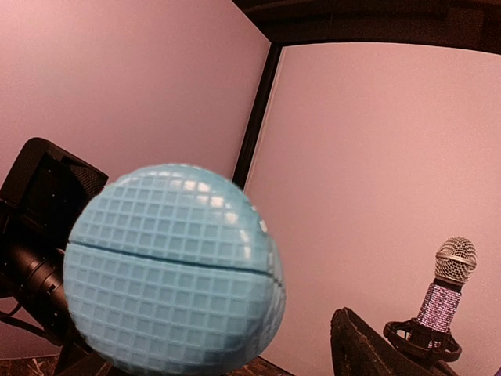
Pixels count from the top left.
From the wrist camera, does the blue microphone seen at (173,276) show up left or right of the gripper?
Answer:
Left.
